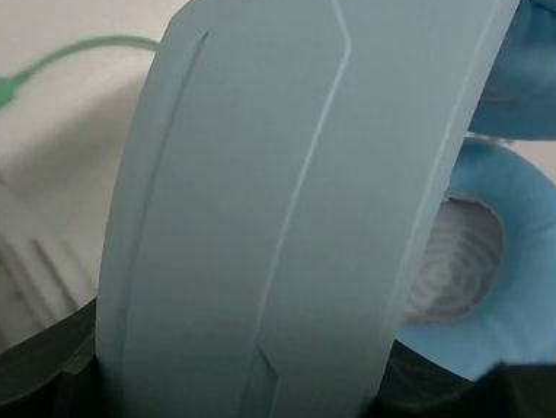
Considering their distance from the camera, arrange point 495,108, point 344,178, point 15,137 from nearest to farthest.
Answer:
point 344,178
point 495,108
point 15,137

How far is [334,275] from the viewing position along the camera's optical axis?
66 millimetres

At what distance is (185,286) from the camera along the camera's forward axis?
7.4cm

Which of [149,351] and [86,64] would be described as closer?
[149,351]

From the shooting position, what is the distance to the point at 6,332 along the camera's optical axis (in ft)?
0.831

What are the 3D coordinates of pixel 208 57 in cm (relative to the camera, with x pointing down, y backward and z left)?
(-2.0, -7.6, 0.9)

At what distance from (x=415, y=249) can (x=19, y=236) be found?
0.839ft

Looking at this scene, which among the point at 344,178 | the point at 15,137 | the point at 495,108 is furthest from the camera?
the point at 15,137

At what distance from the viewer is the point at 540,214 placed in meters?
0.200

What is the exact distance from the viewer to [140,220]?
3.07 inches

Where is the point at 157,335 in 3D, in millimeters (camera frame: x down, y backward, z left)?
(17, -77, 16)

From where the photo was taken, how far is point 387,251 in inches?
2.55

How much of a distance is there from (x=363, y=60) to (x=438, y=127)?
0.041 feet

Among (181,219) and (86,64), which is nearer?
(181,219)

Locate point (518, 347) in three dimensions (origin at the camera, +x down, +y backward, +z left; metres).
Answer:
(0.043, -0.178, -0.074)

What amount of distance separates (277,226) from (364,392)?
0.022 meters

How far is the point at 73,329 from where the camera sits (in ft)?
0.327

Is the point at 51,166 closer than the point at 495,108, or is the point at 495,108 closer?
the point at 495,108

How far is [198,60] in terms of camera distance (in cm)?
7.7

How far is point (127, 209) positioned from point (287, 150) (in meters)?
0.026

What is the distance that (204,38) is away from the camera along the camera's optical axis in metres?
0.078

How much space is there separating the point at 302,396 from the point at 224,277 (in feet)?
0.057
